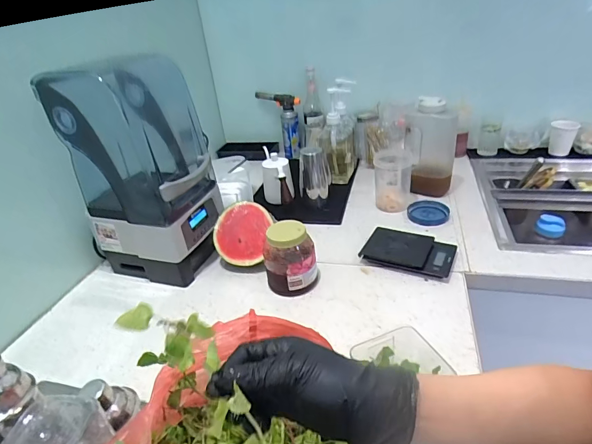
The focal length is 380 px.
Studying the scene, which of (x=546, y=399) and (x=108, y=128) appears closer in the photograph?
(x=546, y=399)

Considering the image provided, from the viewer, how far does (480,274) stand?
0.778 m

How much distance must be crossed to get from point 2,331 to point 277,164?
0.831 meters

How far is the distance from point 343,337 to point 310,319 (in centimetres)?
7.3

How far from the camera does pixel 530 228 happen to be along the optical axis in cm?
104.8

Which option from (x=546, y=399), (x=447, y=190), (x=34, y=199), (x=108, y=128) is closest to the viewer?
(x=546, y=399)

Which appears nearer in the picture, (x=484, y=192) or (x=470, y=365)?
(x=470, y=365)

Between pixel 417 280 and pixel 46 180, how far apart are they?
89.4 cm

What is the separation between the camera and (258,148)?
4.617ft

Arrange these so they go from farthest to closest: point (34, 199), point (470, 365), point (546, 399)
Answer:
point (34, 199), point (470, 365), point (546, 399)

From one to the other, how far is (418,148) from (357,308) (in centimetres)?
61.3

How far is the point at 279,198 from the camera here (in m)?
1.111

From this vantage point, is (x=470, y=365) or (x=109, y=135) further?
(x=109, y=135)

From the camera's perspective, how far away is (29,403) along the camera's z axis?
1.585ft

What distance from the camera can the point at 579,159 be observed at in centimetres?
114.3

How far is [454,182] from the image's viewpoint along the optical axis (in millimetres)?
1066

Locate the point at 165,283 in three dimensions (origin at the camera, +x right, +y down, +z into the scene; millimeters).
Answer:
(-290, 137, 833)

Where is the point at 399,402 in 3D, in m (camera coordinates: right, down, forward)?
(0.074, 0.129, 0.270)

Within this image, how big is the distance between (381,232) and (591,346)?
0.508 m

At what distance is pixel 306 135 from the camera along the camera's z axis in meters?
1.340

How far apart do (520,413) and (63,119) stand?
0.783 m

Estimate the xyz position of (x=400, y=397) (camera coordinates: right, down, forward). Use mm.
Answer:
(75, 126, 270)

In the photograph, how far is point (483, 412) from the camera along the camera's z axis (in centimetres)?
29.0
